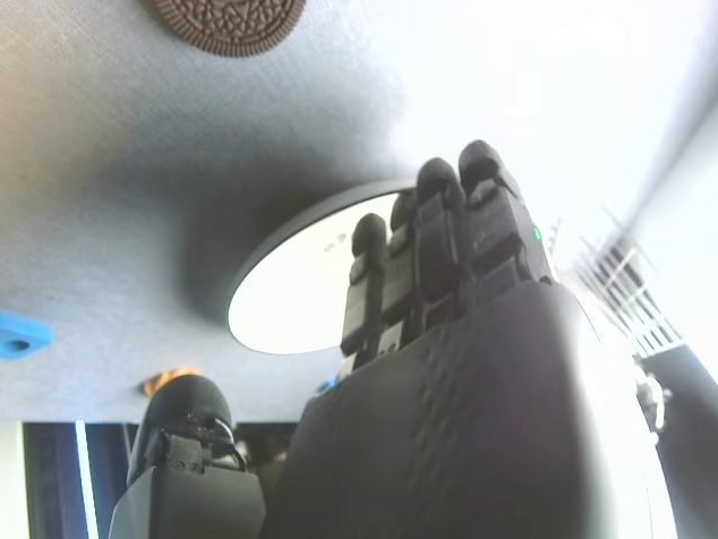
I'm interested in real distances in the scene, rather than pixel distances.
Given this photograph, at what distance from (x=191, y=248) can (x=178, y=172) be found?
5.1 cm

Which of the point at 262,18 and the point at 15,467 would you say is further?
the point at 15,467

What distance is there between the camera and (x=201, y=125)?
0.492 feet

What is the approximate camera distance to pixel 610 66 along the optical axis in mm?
227

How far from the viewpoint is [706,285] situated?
0.437 m

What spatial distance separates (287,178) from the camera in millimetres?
190

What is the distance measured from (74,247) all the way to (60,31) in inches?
3.69

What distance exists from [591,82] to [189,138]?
237 mm

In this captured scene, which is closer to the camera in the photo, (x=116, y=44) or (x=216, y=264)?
(x=116, y=44)

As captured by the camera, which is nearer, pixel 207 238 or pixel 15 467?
pixel 207 238

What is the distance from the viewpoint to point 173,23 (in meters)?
0.113

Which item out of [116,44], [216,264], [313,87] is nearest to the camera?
[116,44]

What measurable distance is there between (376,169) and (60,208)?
0.142 meters

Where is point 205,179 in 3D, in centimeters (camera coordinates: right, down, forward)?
(-6.7, -3.9, 17.1)

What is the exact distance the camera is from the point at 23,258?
0.164 m

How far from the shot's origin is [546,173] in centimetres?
29.9

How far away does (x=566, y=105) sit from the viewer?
0.785ft

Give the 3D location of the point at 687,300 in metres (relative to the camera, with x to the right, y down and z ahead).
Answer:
(0.453, 0.042, 0.477)

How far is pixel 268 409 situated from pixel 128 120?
1.512ft

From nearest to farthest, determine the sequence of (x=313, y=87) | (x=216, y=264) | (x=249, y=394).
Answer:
(x=313, y=87), (x=216, y=264), (x=249, y=394)

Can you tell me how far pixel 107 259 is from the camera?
0.185 metres

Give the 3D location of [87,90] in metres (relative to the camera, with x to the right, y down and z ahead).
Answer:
(-0.085, -0.056, 0.124)

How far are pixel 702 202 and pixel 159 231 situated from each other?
1.724 feet
